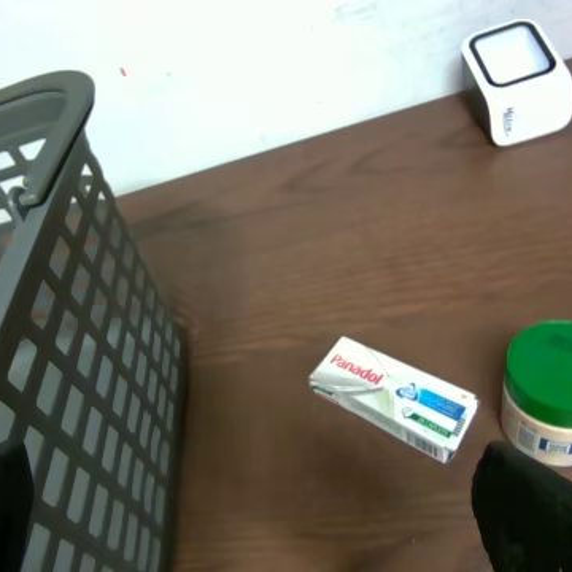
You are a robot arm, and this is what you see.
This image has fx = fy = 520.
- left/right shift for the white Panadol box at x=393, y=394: right: 10.6 cm
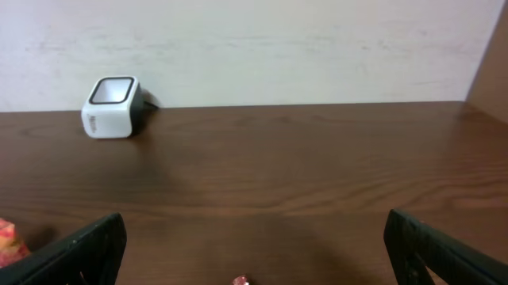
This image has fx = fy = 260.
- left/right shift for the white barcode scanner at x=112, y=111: left: 25.0 cm
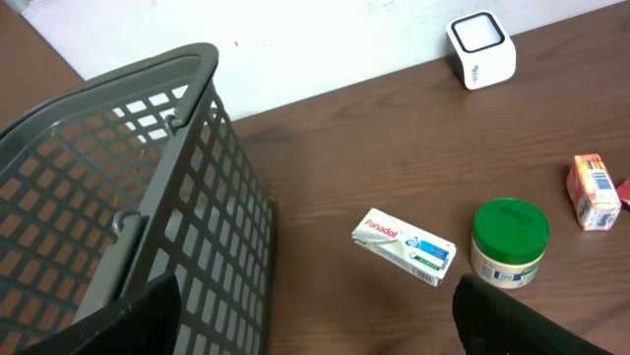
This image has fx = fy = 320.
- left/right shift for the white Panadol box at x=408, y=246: right: 11.0 cm
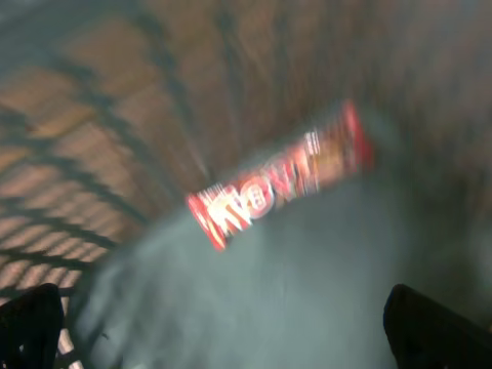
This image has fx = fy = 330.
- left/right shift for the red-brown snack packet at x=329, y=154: right: 10.0 cm
